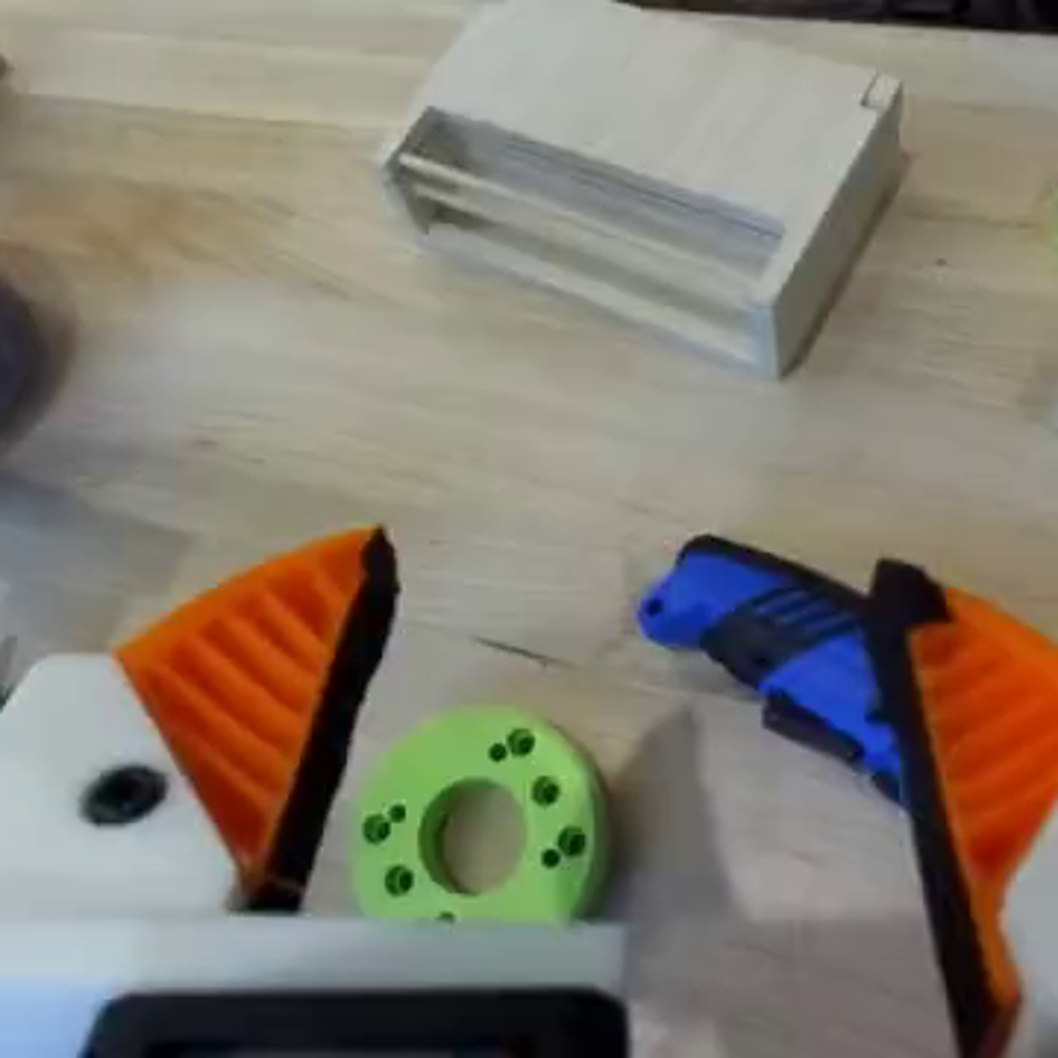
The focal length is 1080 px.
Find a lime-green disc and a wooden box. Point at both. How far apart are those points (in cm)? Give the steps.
Lime-green disc: pixel (480, 747), depth: about 37.1 cm
Wooden box: pixel (648, 160), depth: about 41.1 cm
Gap in the image plane: about 22.4 cm
Depth gap = 41.1 - 37.1 = 4.0 cm
Straight-line distance = sqrt(gap in the image plane^2 + depth gap^2) = sqrt(22.4^2 + 4.0^2) = 22.8 cm
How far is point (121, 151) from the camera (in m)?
0.55
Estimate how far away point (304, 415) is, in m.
0.46
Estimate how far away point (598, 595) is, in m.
0.41
